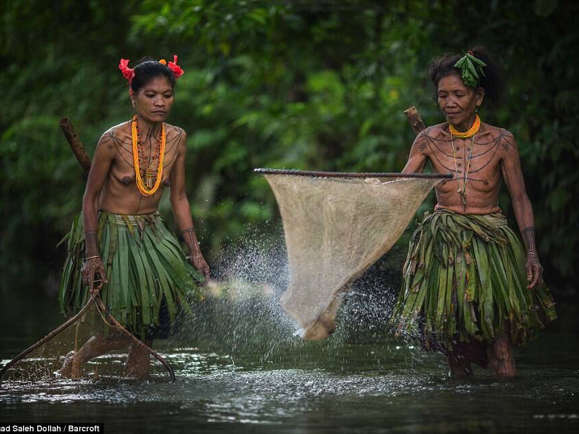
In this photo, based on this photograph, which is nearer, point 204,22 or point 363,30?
point 204,22

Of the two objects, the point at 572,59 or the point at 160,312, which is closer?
the point at 160,312

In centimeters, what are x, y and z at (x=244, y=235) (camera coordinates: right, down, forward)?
(-57, 24, 2651)

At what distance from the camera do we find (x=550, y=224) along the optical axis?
2069 centimetres

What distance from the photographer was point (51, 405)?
1005cm

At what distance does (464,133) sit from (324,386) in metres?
1.60

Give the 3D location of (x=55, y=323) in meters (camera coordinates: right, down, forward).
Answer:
(-2.12, 0.97, 19.09)

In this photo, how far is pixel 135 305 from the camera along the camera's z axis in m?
11.6

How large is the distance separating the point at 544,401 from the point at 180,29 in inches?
489

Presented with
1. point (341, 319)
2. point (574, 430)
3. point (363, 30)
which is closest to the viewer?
point (574, 430)

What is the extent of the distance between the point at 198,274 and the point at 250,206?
16.0 m

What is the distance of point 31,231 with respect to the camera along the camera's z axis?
40962mm

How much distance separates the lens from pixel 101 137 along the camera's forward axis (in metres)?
11.8

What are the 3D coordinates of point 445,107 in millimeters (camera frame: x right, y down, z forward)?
(841, -590, 11314)

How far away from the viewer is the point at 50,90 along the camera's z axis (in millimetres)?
34994

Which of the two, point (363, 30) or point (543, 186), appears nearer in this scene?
point (543, 186)

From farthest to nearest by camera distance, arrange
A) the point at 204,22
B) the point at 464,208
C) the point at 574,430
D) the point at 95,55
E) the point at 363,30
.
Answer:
the point at 95,55 → the point at 363,30 → the point at 204,22 → the point at 464,208 → the point at 574,430

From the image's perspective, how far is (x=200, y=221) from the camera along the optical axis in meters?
30.8

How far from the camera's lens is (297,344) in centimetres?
1521

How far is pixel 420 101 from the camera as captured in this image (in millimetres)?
21674

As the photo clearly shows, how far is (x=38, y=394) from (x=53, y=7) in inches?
709

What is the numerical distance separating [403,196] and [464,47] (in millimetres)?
8976

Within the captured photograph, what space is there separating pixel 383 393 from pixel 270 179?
1559mm
